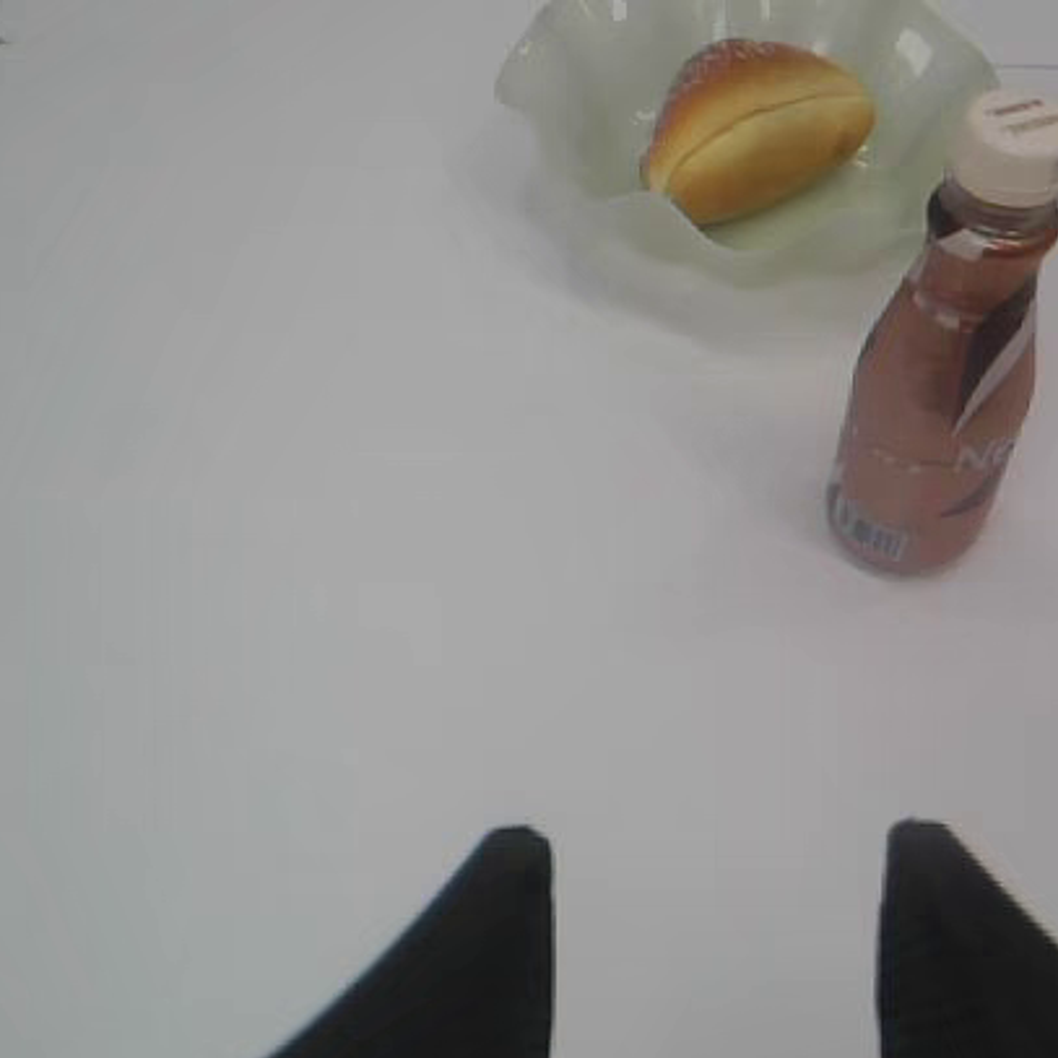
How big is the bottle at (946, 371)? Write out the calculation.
Physical size ~ 15.8 cm
Endpoints: (882, 566), (1039, 95)
Size in the image = sqrt((1039 - 882)**2 + (566 - 95)**2) = 496 px
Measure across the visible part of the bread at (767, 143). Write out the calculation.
Physical size ~ 7.8 cm
Endpoints: (668, 94), (826, 173)
Size in the image = sqrt((826 - 668)**2 + (173 - 94)**2) = 177 px
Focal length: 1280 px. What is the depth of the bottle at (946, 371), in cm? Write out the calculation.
Distance = focal length * physical size / size in the image = 1280 * 15.8 / 496 = 40.8 cm
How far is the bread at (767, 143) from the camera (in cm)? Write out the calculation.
Distance = focal length * physical size / size in the image = 1280 * 7.8 / 177 = 56.4 cm
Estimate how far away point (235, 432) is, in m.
0.460
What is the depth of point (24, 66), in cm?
59.3
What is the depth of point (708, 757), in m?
0.391
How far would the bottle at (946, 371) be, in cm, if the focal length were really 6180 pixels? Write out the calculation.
Distance = focal length * physical size / size in the image = 6180 * 15.8 / 496 = 196.9 cm
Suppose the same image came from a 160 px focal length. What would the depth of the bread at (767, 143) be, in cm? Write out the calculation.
Distance = focal length * physical size / size in the image = 160 * 7.8 / 177 = 7.1 cm
